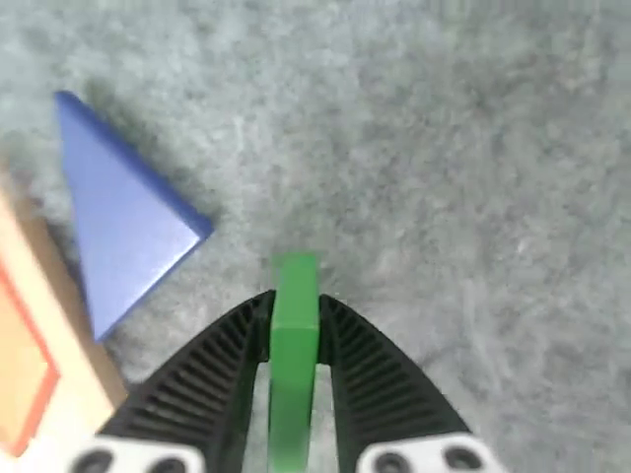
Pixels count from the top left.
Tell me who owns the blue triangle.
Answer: Can't tell from the photo
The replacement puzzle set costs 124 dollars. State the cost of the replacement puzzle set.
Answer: 124 dollars
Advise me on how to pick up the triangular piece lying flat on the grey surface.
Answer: Grip it gently across its thin edges, keeping the fingers low and clear of the wooden item beside it.
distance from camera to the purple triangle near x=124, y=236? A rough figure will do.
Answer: 12 centimetres.
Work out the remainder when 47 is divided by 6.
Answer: 5
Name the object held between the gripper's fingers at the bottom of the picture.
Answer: A green block
